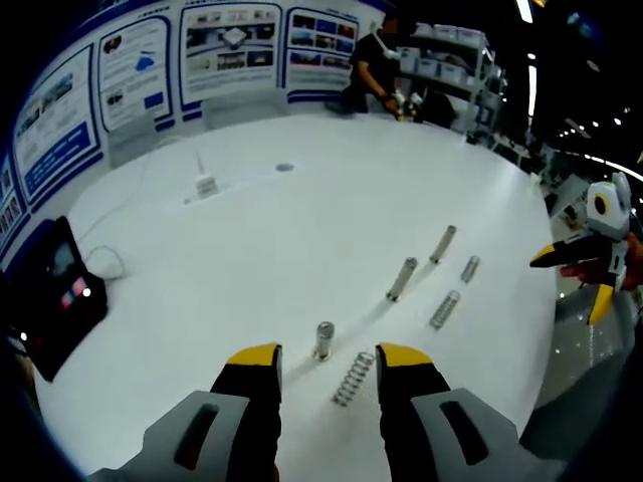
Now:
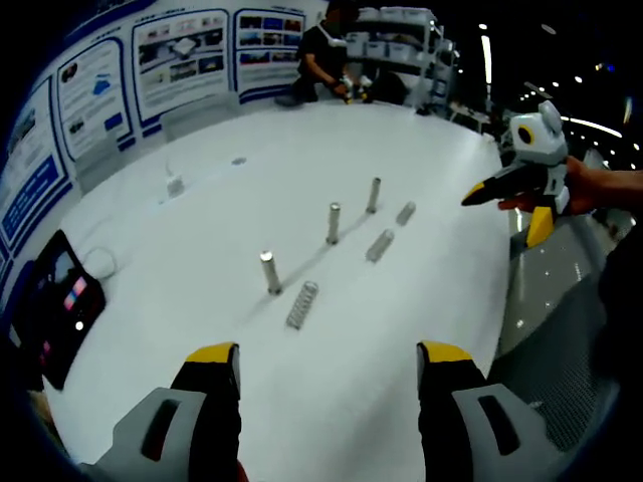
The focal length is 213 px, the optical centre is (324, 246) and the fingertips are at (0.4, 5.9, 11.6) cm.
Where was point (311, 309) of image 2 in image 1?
[363, 383]
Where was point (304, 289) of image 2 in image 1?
[358, 361]
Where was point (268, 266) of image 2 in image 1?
[322, 332]
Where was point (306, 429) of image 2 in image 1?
out of view
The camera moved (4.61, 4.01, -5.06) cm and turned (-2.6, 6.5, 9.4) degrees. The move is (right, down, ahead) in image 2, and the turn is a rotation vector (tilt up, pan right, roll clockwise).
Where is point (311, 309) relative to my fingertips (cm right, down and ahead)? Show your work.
Match in image 1: (363, 383)
Lens distortion: too large to triangulate
Depth ~ 21.0 cm
Right of the camera ~ -1.4 cm
Down from the camera ~ 6.5 cm
Offset = (right, down, depth) - fingertips = (-1.4, 6.5, 21.0) - (0.4, 5.9, 11.6) = (-1.8, 0.6, 9.4) cm
Between the fingers? no
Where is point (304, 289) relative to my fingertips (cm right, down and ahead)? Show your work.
Match in image 1: (358, 361)
Lens distortion: too large to triangulate
Depth ~ 22.5 cm
Right of the camera ~ -2.1 cm
Down from the camera ~ 4.7 cm
Offset = (right, down, depth) - fingertips = (-2.1, 4.7, 22.5) - (0.4, 5.9, 11.6) = (-2.5, -1.2, 10.9) cm
Between the fingers? no
